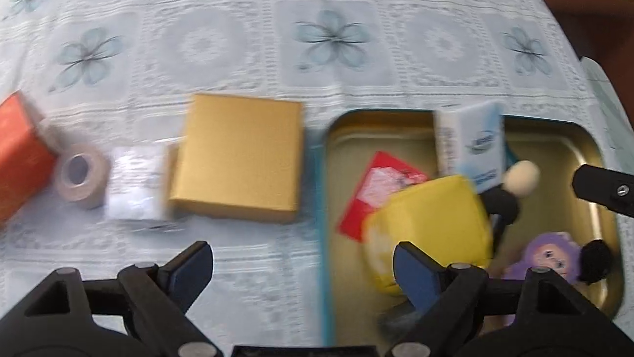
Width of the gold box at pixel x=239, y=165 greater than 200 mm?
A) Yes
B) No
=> B
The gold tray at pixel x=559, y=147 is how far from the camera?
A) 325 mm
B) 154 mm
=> A
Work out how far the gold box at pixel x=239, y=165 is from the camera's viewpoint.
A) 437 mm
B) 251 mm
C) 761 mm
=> B
